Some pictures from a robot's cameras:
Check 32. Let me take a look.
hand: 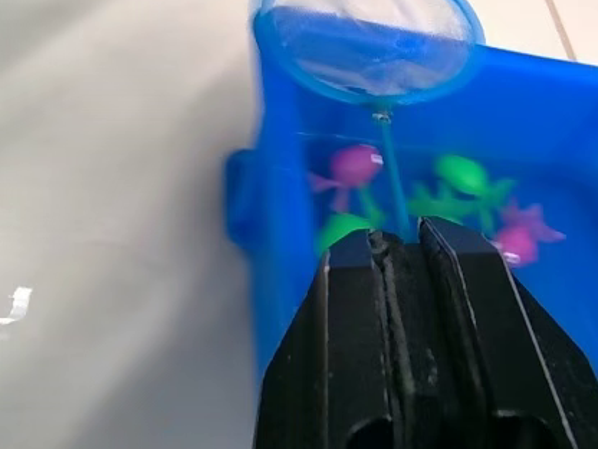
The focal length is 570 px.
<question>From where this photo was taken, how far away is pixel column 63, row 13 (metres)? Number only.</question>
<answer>0.255</answer>
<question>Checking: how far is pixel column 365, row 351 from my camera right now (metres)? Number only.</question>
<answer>0.060</answer>
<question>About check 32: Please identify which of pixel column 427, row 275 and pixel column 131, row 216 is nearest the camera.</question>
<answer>pixel column 427, row 275</answer>
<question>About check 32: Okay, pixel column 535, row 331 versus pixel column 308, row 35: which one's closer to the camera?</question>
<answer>pixel column 535, row 331</answer>
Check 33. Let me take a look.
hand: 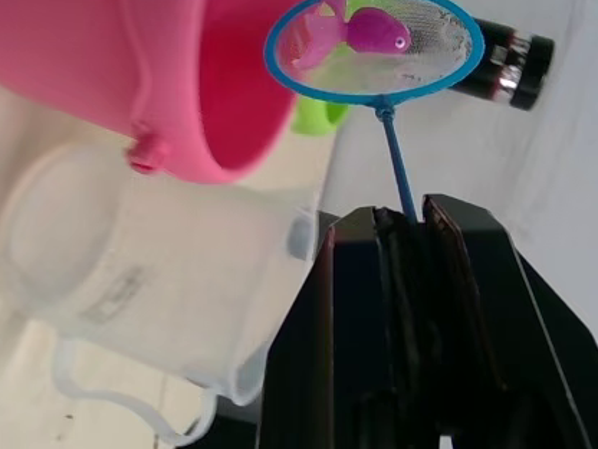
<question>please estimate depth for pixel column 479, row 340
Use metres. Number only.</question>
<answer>0.060</answer>
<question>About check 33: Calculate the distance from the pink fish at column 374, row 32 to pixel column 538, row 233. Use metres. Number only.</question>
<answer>0.503</answer>
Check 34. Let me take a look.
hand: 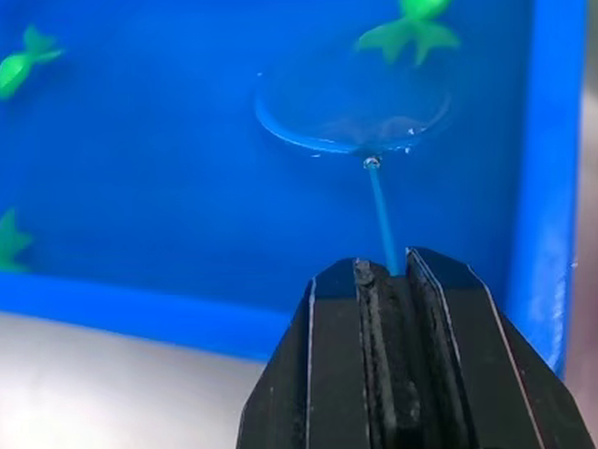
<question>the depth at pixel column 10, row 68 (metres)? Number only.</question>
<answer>0.273</answer>
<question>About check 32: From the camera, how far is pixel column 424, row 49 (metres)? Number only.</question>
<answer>0.185</answer>
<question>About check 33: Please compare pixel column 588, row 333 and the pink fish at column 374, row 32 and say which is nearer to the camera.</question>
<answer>pixel column 588, row 333</answer>
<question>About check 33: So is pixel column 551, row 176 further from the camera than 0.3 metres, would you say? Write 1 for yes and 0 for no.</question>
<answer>1</answer>
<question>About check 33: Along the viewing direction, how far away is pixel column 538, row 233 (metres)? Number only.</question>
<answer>0.614</answer>
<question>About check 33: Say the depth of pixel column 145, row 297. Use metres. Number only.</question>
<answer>0.242</answer>
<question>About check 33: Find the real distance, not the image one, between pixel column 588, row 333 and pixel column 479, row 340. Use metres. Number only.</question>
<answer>0.014</answer>
